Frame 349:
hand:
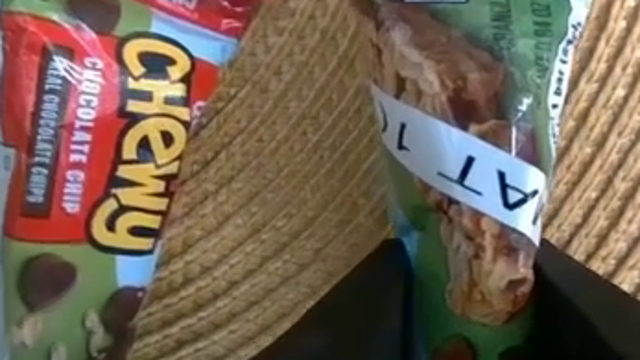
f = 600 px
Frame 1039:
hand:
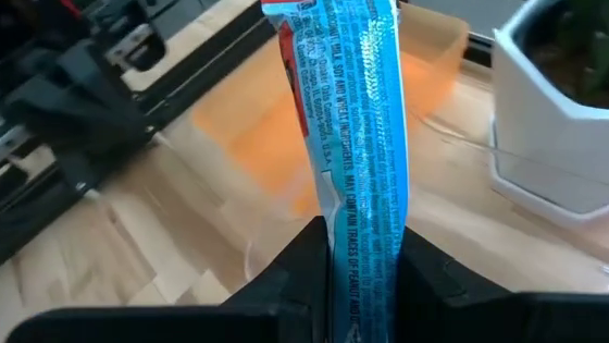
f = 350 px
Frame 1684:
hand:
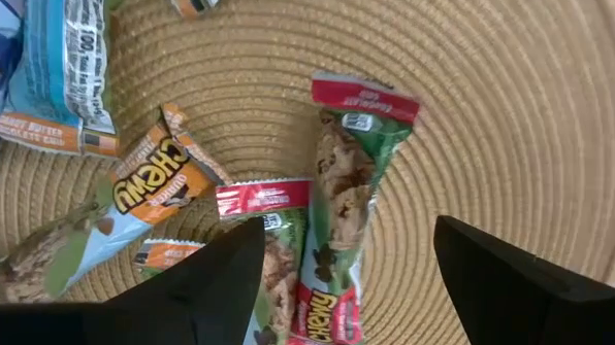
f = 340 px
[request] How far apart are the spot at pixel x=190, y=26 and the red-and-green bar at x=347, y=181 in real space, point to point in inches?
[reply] 3.4 in
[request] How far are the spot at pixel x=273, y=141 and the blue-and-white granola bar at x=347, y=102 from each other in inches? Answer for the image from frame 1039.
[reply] 13.6 in
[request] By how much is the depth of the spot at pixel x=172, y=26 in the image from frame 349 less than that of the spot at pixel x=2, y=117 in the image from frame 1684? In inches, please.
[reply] 1.1 in
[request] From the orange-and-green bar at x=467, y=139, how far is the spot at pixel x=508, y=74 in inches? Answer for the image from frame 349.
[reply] 0.4 in
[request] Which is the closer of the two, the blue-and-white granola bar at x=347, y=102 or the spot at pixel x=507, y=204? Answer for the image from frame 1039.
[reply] The blue-and-white granola bar at x=347, y=102
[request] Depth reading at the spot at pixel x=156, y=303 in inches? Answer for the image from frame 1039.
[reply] 13.9 in
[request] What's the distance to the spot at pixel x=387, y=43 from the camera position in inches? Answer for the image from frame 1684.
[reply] 5.4 in
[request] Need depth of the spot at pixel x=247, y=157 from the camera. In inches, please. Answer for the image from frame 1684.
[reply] 5.9 in
